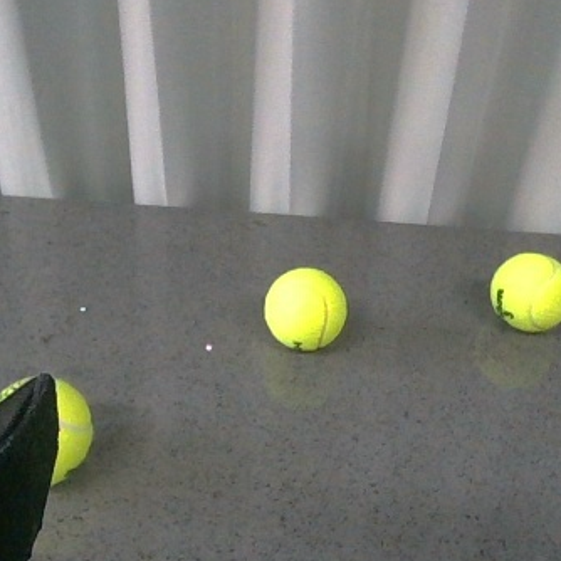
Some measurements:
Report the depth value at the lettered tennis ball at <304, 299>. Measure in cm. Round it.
53 centimeters
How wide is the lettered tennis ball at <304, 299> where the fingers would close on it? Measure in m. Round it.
0.07 meters
